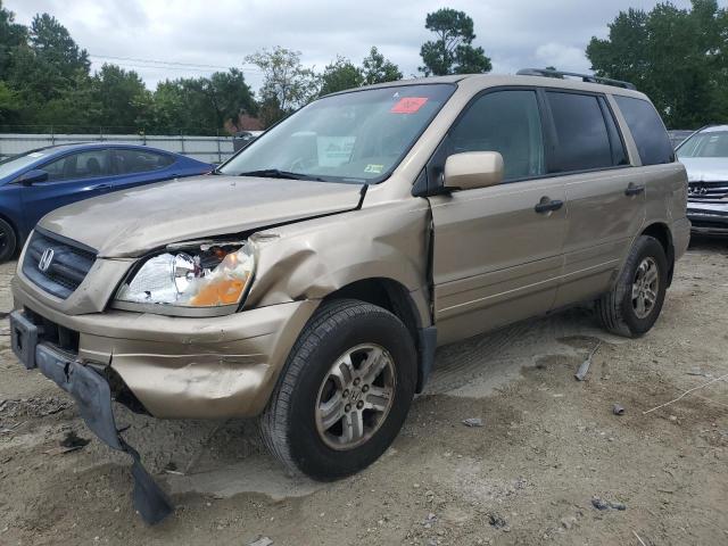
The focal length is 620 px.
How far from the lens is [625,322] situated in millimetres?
4551

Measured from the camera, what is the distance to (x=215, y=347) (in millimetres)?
2252

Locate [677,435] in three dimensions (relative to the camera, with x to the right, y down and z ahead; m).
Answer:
(1.63, 0.84, 3.22)

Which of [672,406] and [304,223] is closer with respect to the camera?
[304,223]

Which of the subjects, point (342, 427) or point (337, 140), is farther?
point (337, 140)

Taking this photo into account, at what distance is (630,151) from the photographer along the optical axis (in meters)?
4.42

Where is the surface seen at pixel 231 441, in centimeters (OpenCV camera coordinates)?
(-67, 85, 311)

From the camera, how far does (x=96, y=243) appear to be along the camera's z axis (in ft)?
8.02

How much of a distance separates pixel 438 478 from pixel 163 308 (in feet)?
4.66

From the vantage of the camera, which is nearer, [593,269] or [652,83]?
[593,269]

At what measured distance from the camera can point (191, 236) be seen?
2.36 m

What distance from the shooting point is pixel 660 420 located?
3381 millimetres

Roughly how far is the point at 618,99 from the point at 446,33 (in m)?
71.7

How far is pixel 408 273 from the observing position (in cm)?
286

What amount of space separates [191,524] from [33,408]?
1.55 meters

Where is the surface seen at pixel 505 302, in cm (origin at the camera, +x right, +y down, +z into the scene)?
(79, 16, 345)

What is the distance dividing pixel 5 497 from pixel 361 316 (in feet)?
5.61

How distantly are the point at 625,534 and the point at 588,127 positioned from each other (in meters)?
2.62

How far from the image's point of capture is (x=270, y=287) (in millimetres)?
2352

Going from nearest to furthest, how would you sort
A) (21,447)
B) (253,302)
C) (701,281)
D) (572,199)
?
(253,302)
(21,447)
(572,199)
(701,281)

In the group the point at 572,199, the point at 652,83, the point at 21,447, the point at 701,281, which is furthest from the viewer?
the point at 652,83

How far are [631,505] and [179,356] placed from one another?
195cm

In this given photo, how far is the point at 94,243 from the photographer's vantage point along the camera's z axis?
2.45 meters
